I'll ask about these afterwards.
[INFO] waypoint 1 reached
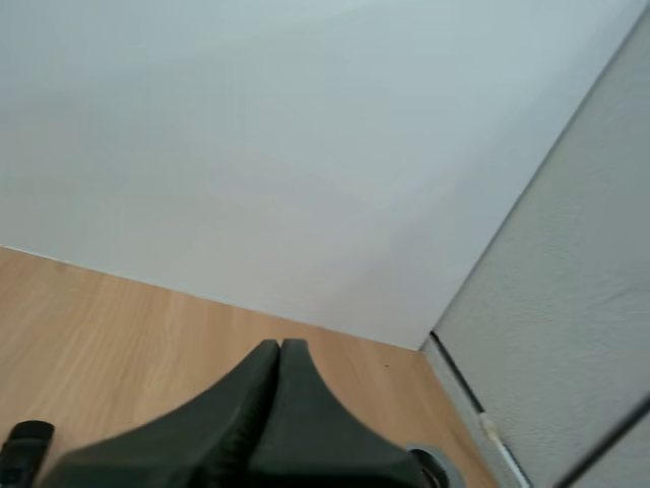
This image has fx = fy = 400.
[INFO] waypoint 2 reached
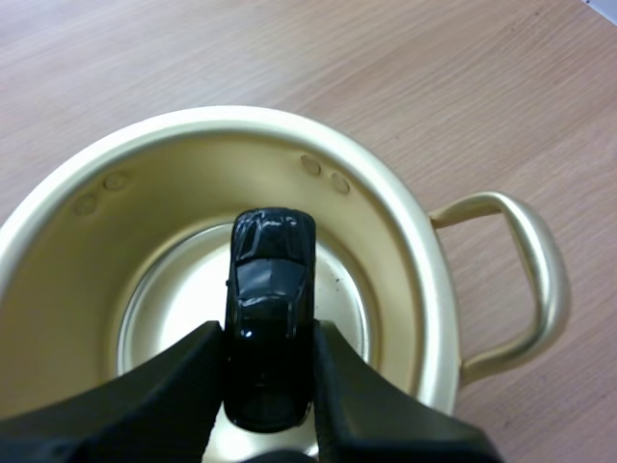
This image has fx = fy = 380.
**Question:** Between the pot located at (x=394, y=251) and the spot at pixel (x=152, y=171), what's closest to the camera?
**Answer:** The pot located at (x=394, y=251)

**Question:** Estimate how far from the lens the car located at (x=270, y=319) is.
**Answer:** 107 millimeters

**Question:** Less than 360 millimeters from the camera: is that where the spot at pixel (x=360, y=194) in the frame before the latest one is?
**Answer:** Nope

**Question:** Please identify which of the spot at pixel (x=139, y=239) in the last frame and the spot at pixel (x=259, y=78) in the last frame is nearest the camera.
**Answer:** The spot at pixel (x=139, y=239) in the last frame

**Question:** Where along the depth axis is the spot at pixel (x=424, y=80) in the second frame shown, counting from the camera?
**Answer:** 242 millimeters

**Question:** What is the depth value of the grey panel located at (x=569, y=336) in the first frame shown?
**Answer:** 471 millimeters

